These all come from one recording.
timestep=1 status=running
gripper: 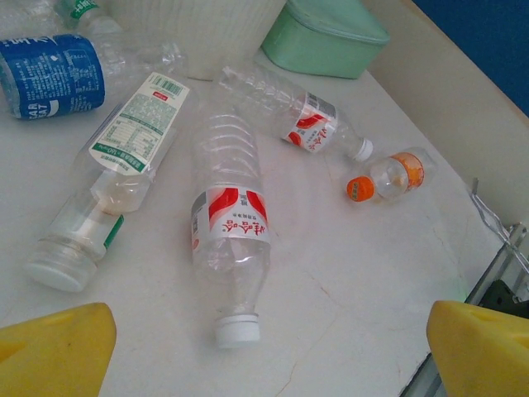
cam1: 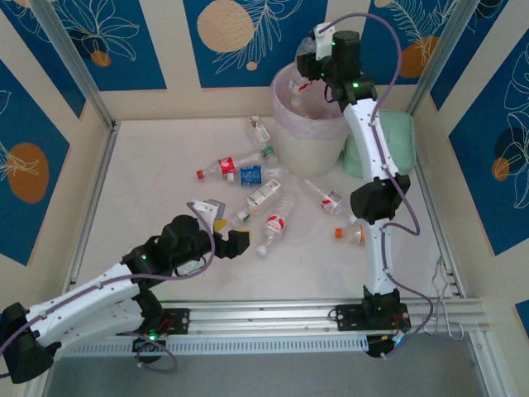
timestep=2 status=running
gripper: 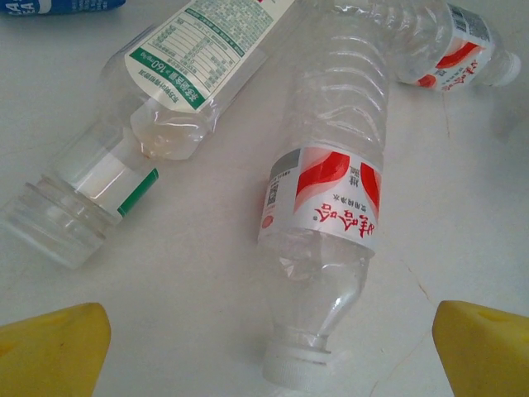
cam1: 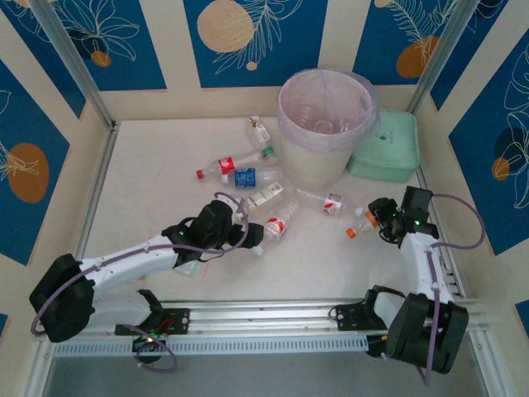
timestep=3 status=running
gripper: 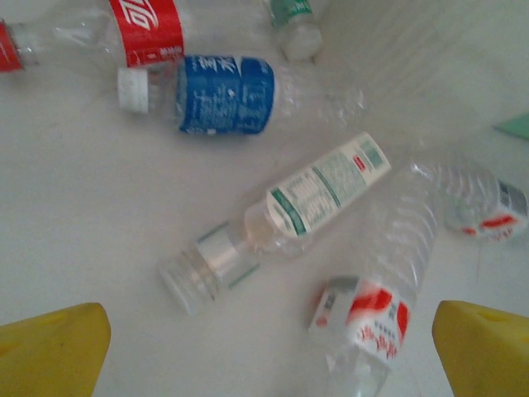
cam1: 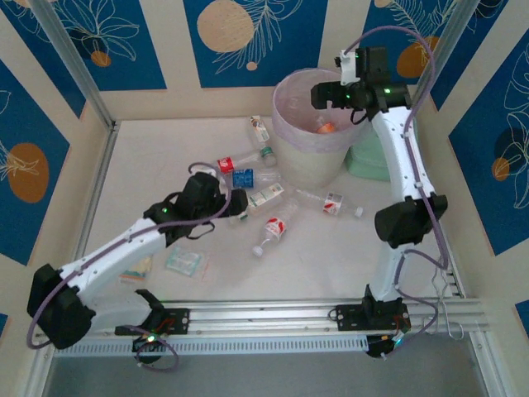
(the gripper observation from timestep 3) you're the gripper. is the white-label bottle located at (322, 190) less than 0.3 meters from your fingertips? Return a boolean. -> true
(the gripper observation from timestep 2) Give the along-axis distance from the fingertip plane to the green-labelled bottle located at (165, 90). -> ~0.084 meters
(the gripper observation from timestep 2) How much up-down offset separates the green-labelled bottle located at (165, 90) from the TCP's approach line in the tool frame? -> 0.052 meters up
